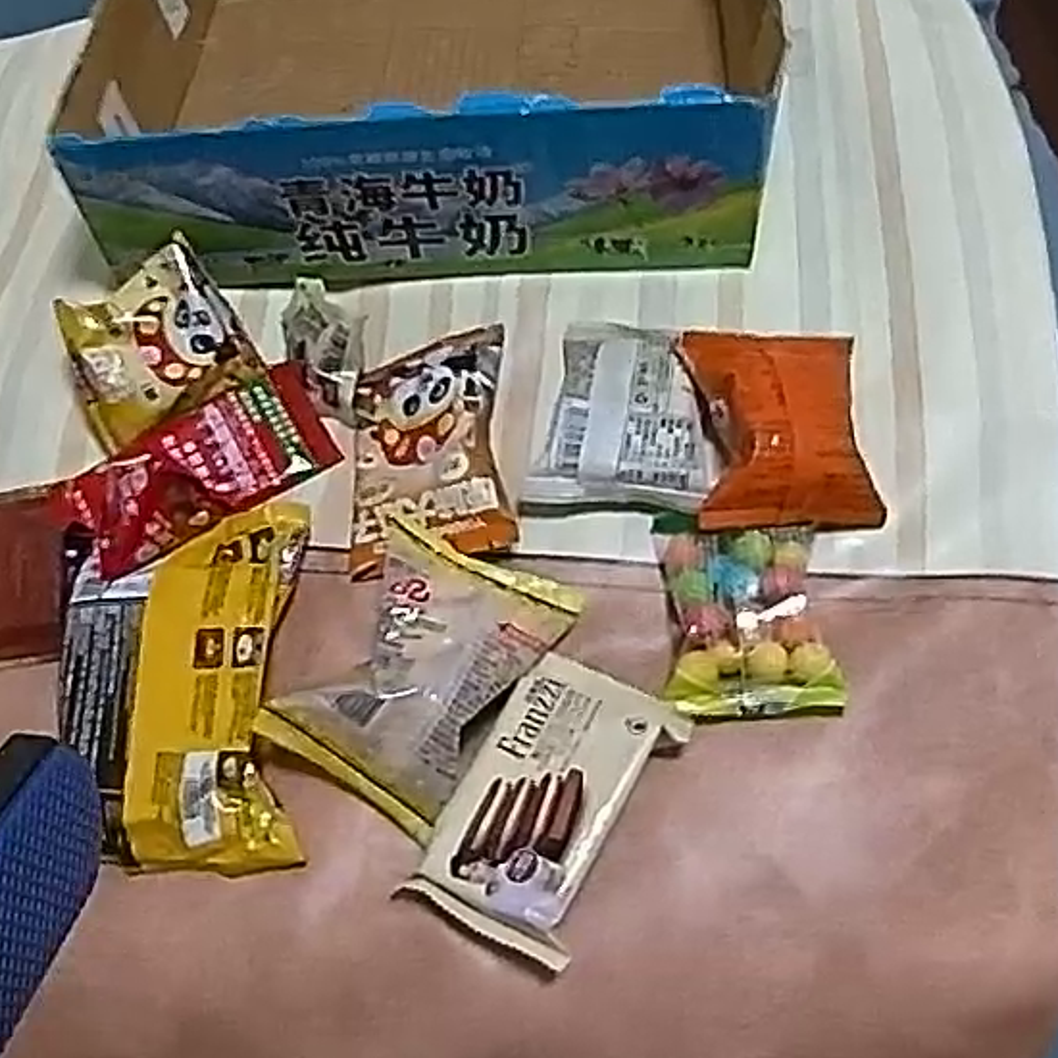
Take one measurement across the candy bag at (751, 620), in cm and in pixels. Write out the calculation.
True size ≈ 7.7 cm
Edges: (747, 531), (756, 716)
Apparent size = √((756 - 747)² + (716 - 531)²) = 185 px
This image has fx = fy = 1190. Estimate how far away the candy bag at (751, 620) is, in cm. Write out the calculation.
Depth = focal length · true size / apparent size = 1190 · 7.7 / 185 = 49.5 cm
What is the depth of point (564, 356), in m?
0.543
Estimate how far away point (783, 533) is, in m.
0.490
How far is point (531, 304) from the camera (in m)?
0.561
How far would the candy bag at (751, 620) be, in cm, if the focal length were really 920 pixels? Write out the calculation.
Depth = focal length · true size / apparent size = 920 · 7.7 / 185 = 38.3 cm
